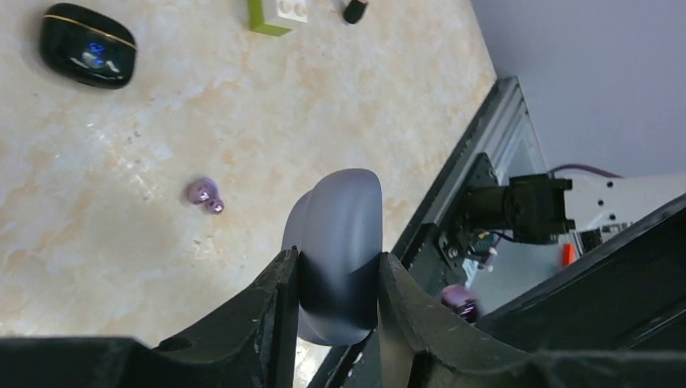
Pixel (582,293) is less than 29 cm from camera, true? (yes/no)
Yes
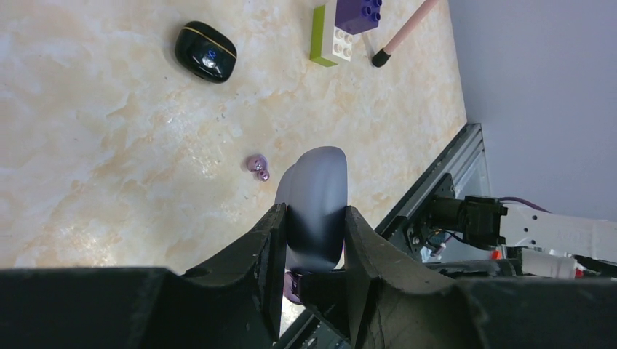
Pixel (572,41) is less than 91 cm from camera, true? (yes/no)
Yes
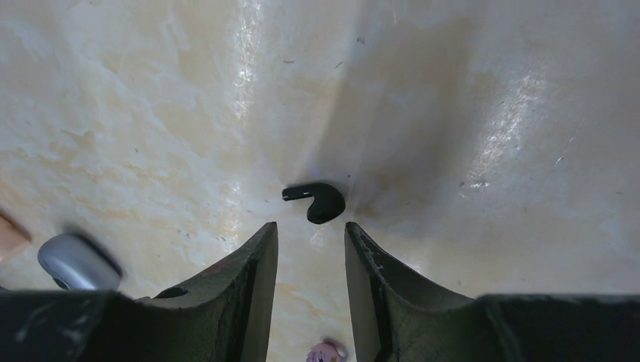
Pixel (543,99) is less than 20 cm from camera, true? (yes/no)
Yes
